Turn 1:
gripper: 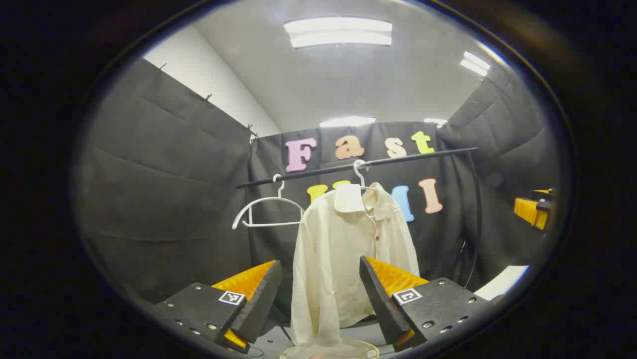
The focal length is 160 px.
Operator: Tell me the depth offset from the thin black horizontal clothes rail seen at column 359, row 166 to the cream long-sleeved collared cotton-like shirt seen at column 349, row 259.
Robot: -10.9 centimetres.
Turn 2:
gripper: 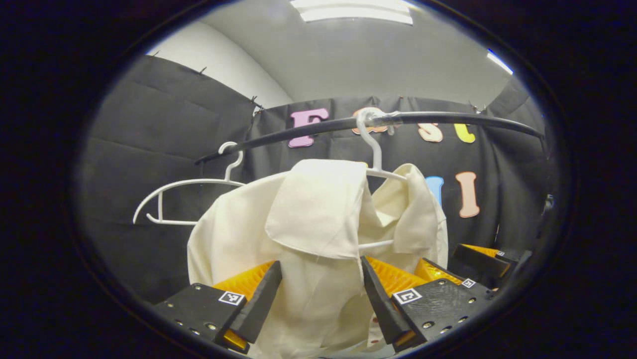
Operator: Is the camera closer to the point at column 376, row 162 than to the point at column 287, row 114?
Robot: Yes.
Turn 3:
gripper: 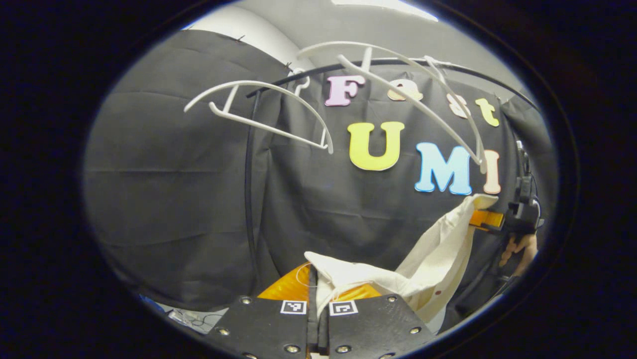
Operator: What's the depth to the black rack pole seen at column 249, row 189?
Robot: 39.5 centimetres.
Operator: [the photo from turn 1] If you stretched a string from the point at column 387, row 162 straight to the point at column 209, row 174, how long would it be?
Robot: 109.5 centimetres.
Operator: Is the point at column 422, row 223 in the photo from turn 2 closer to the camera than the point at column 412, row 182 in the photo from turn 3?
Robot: Yes.
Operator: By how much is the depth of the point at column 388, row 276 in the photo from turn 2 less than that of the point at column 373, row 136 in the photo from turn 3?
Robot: 75.3 centimetres.
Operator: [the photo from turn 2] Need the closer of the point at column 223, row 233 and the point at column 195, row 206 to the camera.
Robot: The point at column 223, row 233.
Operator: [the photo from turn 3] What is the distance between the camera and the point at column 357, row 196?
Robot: 81.3 centimetres.
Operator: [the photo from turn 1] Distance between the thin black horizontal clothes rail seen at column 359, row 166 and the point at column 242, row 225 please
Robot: 102.2 centimetres.
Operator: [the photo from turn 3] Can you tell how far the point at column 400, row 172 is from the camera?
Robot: 74.9 centimetres.
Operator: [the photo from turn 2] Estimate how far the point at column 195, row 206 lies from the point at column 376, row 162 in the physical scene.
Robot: 94.2 centimetres.
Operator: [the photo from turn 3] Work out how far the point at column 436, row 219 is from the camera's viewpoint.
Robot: 61.4 centimetres.
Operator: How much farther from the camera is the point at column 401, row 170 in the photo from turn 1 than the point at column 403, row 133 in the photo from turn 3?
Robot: 30.9 centimetres.
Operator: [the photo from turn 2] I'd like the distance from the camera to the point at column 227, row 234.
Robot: 12.3 centimetres.
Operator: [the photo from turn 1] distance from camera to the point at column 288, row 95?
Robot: 225.9 centimetres.
